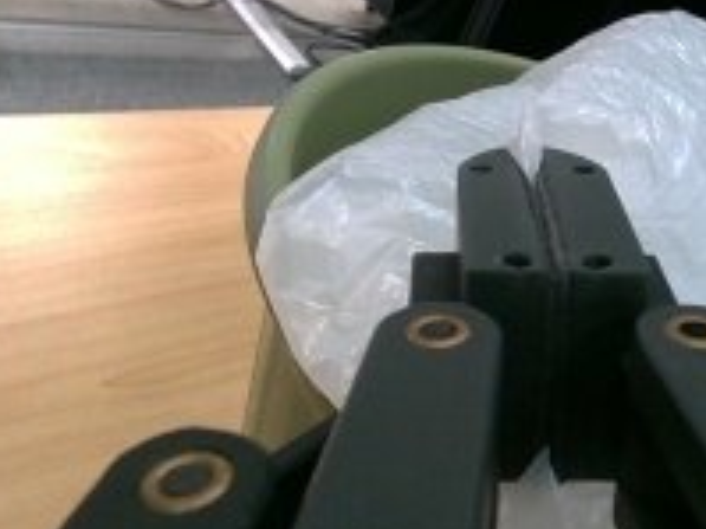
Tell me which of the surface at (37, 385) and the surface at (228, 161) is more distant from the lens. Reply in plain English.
Of the two, the surface at (37, 385) and the surface at (228, 161), the farther is the surface at (228, 161).
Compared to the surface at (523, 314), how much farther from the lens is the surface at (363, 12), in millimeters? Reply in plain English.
In this image, the surface at (363, 12) is behind the surface at (523, 314) by roughly 2300 mm.
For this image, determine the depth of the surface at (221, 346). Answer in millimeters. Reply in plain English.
The depth of the surface at (221, 346) is 402 mm.
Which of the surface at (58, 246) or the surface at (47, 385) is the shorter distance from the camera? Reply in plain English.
Between the surface at (58, 246) and the surface at (47, 385), the one closer to the camera is the surface at (47, 385).
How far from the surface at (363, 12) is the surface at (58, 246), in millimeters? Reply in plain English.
In the real scene, the surface at (58, 246) and the surface at (363, 12) are separated by 2115 mm, point to point.
